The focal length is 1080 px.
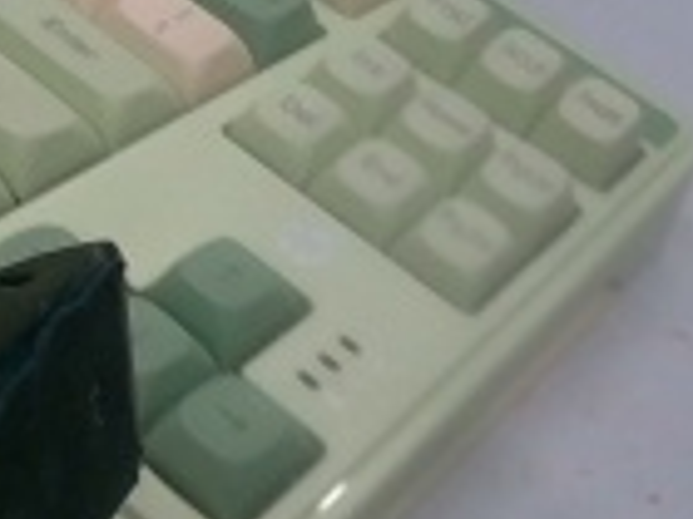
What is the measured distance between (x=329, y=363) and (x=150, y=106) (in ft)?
0.193

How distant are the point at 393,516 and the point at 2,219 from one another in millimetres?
78

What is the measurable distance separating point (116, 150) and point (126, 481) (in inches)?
3.98

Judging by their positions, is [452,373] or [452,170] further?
[452,170]

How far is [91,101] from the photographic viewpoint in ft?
0.623

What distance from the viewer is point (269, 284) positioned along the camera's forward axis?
6.70 inches

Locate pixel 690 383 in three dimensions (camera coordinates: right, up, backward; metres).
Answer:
(0.073, -0.026, -0.220)

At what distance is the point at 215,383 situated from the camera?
0.509 ft

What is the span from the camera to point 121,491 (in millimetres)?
97

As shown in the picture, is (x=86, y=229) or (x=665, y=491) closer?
(x=86, y=229)

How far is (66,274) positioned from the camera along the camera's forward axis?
9.2 cm

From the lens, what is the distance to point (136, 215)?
0.181 meters

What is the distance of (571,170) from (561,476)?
0.197 feet

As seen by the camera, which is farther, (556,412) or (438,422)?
(556,412)

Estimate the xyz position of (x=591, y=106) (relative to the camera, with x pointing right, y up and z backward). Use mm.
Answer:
(49, 30, -210)

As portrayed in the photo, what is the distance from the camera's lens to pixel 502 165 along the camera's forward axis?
0.196 meters

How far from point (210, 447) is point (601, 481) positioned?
0.083 metres

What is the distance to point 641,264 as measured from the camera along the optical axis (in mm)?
241

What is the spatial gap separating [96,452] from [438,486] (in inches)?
4.12

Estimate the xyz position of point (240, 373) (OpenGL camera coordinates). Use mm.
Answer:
(-15, -17, -164)

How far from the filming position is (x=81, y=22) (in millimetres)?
203
